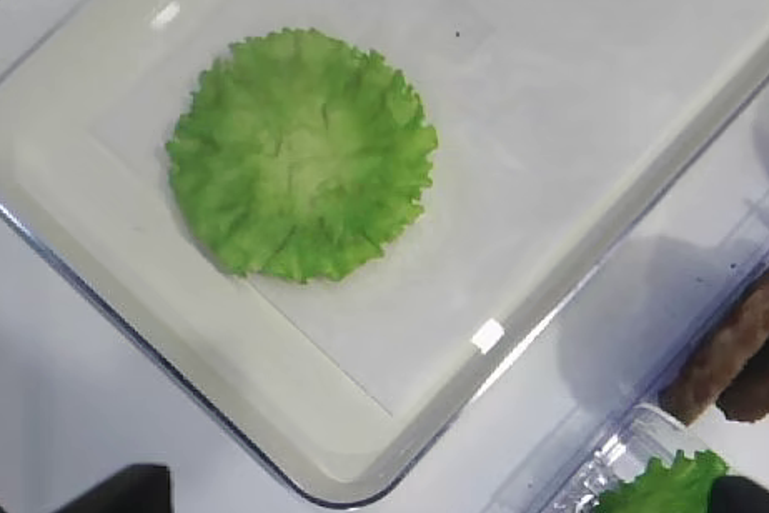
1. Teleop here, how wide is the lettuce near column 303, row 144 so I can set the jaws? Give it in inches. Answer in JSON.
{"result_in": 4.4}
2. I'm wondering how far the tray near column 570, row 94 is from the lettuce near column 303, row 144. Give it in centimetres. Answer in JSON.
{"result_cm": 12.7}
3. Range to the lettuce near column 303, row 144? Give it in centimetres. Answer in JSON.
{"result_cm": 36.2}
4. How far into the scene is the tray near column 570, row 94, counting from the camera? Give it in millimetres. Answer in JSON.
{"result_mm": 384}
